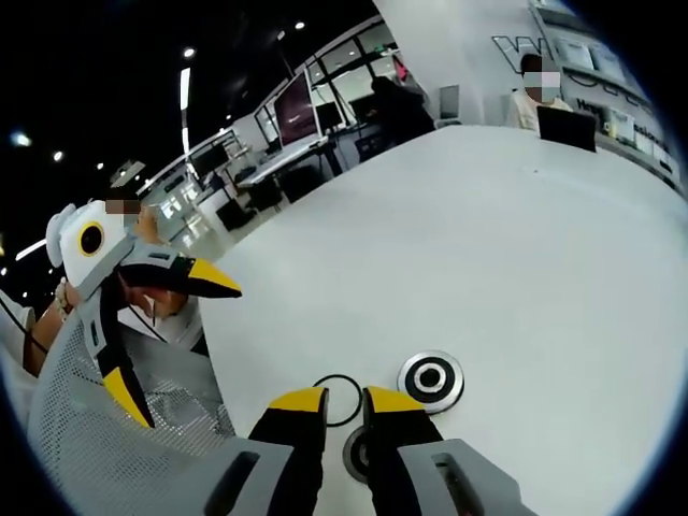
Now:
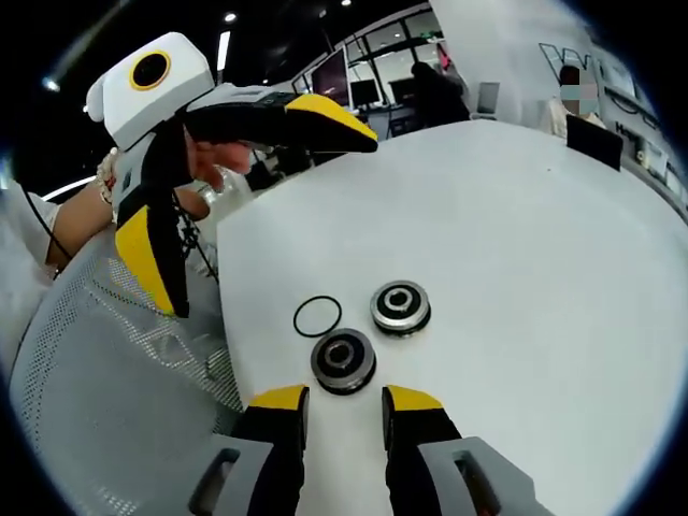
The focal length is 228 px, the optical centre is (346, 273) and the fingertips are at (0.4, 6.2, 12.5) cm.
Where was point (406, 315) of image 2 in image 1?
[442, 395]
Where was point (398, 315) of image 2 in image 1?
[433, 397]
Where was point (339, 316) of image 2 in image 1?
[361, 398]
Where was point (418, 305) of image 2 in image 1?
[453, 381]
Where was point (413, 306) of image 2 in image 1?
[447, 384]
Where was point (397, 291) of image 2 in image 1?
[426, 368]
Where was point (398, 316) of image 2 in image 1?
[433, 397]
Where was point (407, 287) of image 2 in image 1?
[438, 360]
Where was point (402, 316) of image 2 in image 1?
[438, 397]
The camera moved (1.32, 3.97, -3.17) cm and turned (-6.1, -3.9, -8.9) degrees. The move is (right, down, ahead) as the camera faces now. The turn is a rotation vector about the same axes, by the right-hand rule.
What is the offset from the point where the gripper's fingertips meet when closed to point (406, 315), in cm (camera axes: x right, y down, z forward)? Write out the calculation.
Match in image 1: (442, 395)
Lens distortion: too large to triangulate
Depth ≈ 14.6 cm
Right of the camera ≈ 4.0 cm
Down from the camera ≈ 2.8 cm
From the fingertips = (right, down, depth) − fingertips = (4.0, 2.8, 14.6) − (0.4, 6.2, 12.5) = (3.6, -3.4, 2.1) cm
Is that point where the fingertips would close? no
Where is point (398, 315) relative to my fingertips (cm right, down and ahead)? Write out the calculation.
Match in image 1: (433, 397)
Lens distortion: too large to triangulate
Depth ≈ 14.8 cm
Right of the camera = (x − centre x) × depth / focal length = (398 − 346) × 14.8 / 228 = 3.4 cm
Down from the camera = (y − centre y) × depth / focal length = (315 − 273) × 14.8 / 228 = 2.7 cm
From the fingertips = (right, down, depth) − fingertips = (3.4, 2.7, 14.8) − (0.4, 6.2, 12.5) = (3.0, -3.5, 2.3) cm
Is that point where the fingertips would close? no
